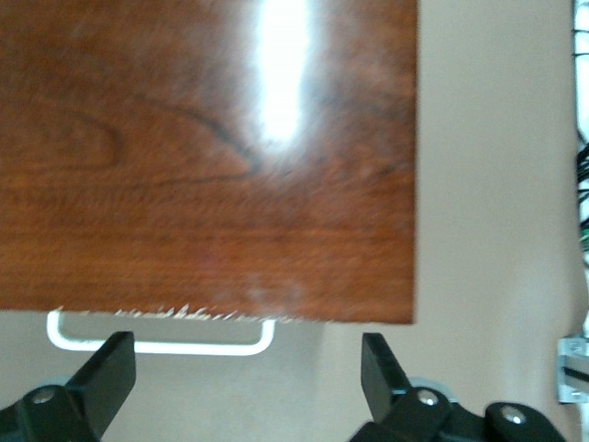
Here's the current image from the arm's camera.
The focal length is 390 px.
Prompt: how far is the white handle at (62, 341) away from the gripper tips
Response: 35.0 centimeters

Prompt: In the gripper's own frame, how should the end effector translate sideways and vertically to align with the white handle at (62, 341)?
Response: 22.1 centimeters to the left and 10.8 centimeters down

